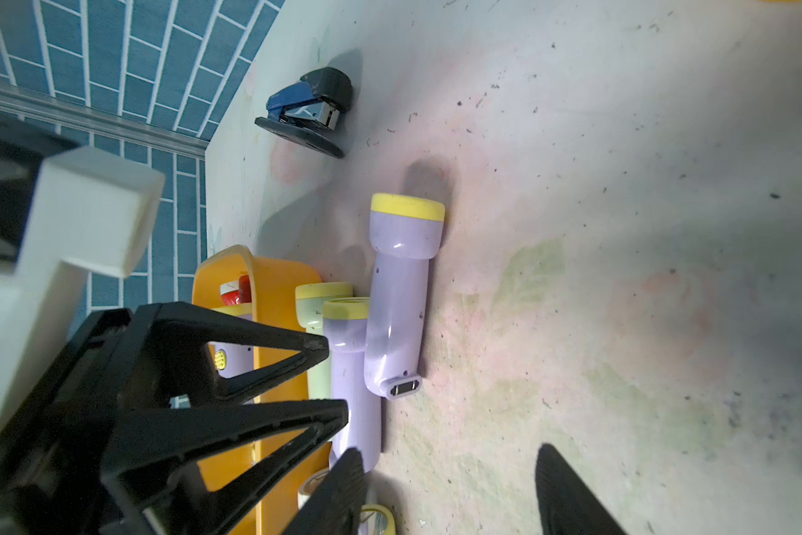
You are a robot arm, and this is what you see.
Query: How much higher or lower than the tool line is the stapler, as seen by the wrist camera?
Result: up: 9.4 centimetres
Query: If the end effector travels 40 centimetres straight along where it's pointed, does it stop short of the stapler? (Y/N)
Result: N
Query: lateral offset of the stapler from the gripper fingers?
Result: left: 13.2 centimetres
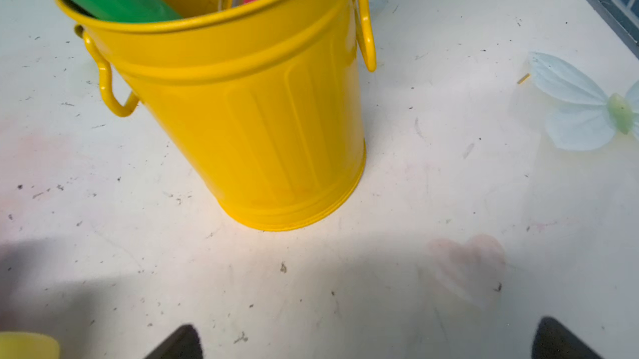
Query: How much higher or lower than the tool line is the yellow pencil cup, as seen by the wrist camera?
Result: up: 5.8 centimetres
Query: If the end effector travels 2 centimetres straight along where it's pointed, does it stop short of the yellow pencil cup? (Y/N)
Result: Y
Query: lateral offset of the yellow pencil cup from the gripper fingers?
Result: left: 3.5 centimetres
